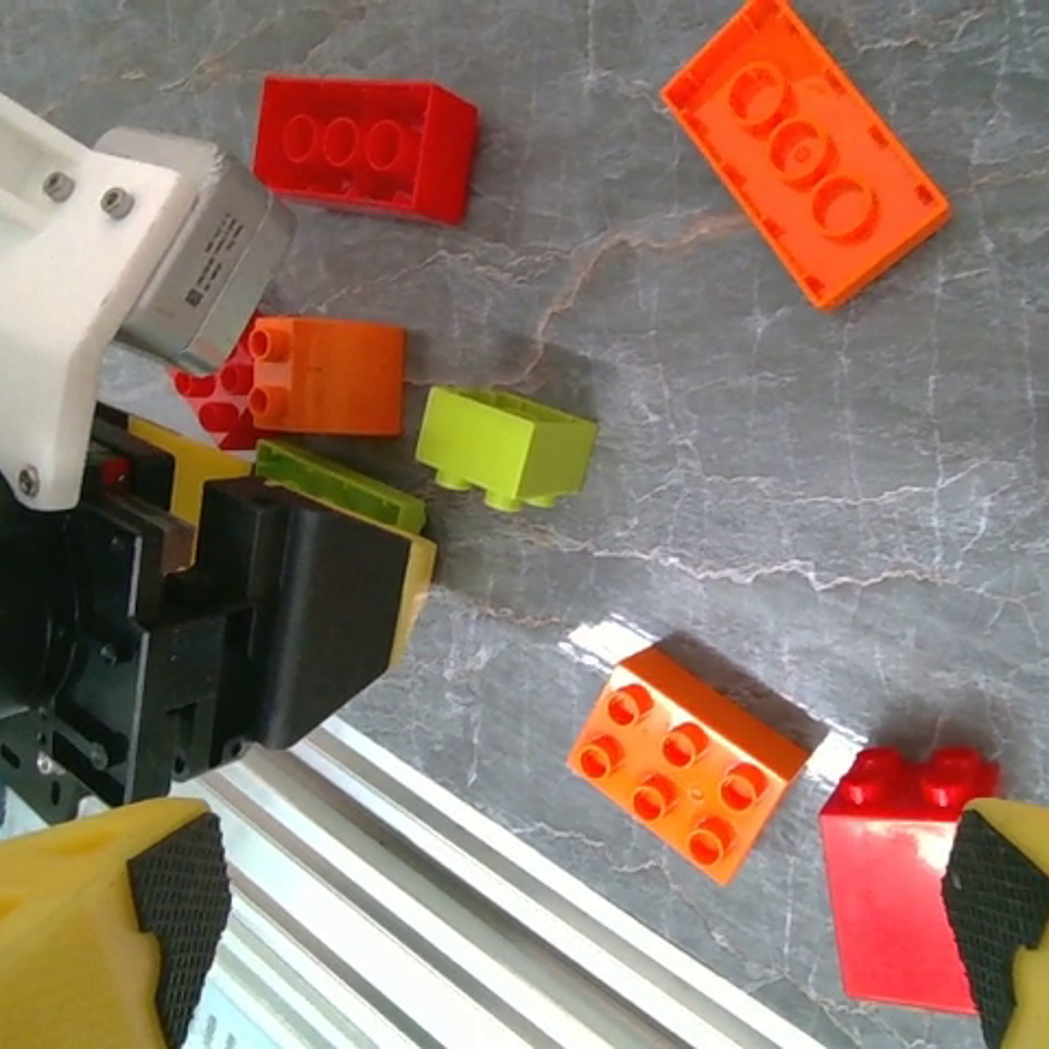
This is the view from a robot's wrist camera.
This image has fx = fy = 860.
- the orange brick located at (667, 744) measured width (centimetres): 4.6
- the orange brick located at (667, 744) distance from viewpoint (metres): 0.197
